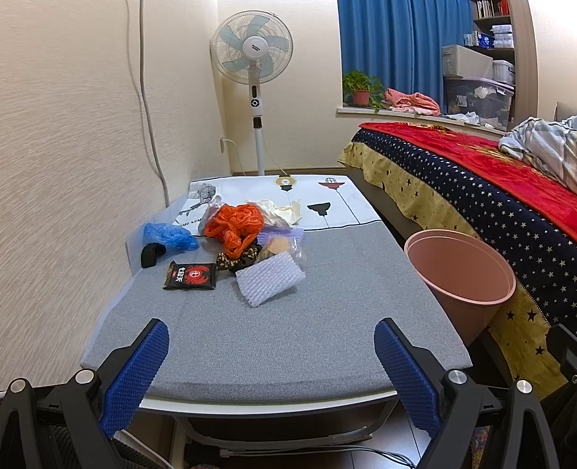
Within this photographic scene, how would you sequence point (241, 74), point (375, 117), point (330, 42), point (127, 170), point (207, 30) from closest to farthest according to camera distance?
point (127, 170), point (207, 30), point (241, 74), point (330, 42), point (375, 117)

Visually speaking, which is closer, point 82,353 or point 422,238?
point 82,353

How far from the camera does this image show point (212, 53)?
1143 millimetres

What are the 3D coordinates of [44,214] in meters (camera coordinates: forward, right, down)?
(0.199, -0.256, -0.024)

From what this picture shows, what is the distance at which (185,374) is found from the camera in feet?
0.824

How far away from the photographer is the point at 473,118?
6.017ft

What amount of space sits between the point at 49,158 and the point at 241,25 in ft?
4.344

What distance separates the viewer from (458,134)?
3.881 ft

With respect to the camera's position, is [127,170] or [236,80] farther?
[236,80]

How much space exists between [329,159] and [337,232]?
1433mm

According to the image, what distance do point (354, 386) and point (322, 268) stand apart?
0.219 m

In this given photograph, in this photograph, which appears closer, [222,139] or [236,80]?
[236,80]

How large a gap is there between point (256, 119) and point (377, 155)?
0.767m

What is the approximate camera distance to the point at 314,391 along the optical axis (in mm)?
241

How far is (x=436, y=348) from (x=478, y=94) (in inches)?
100.76

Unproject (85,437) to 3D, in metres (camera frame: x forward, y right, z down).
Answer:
(0.037, -0.048, 0.048)

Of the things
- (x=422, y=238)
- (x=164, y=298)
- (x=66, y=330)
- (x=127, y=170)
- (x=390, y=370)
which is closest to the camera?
(x=390, y=370)

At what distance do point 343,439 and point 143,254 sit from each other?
0.533 metres

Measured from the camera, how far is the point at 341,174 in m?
1.893

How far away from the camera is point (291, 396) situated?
0.238m

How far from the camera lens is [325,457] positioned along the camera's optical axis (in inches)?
15.66

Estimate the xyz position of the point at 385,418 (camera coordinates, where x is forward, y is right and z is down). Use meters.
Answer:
(0.388, 0.183, 0.331)

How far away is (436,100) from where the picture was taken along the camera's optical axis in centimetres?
221.5
